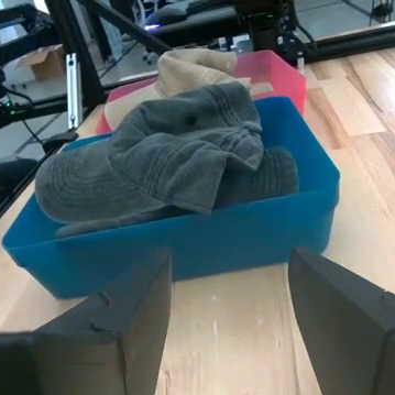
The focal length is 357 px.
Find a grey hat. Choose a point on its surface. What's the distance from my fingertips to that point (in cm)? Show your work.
Where the fingertips would meet: at (233, 261), depth ≈ 10.9 cm
Grey hat: at (168, 149), depth ≈ 25.4 cm
Forward = object depth - fingertip depth = 25.4 - 10.9 = 14.5 cm
Right of the fingertips ≈ -3.2 cm
Down from the fingertips ≈ -5.5 cm
Straight-line distance = √(forward² + right² + down²) = √(14.5² + (-3.2)² + (-5.5)²) = 15.8 cm
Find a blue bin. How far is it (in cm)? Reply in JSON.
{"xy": [215, 235], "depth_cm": 24.8}
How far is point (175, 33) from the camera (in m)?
0.989
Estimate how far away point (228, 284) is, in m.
0.273
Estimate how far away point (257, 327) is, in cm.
23.7
